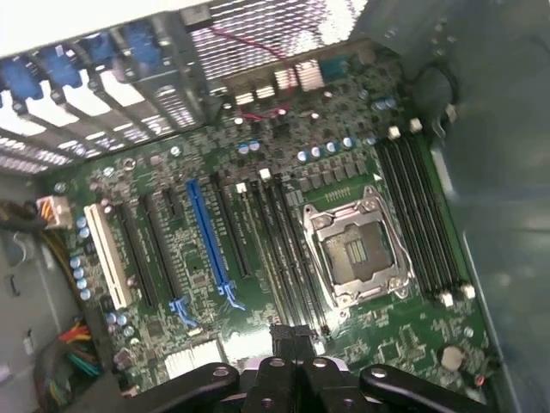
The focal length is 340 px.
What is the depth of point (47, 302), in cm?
25.0
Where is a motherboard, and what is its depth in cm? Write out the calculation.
Pixel: (235, 227)
Edge pixels: (108, 325), (446, 208)
Apparent size = sqrt((446 - 108)^2 + (325 - 208)^2) = 358 px
Actual size ≈ 30.7 cm
Distance from the camera = focal length * actual size / apparent size = 340 * 30.7 / 358 = 29.2 cm
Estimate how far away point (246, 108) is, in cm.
29.2
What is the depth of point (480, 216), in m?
0.267
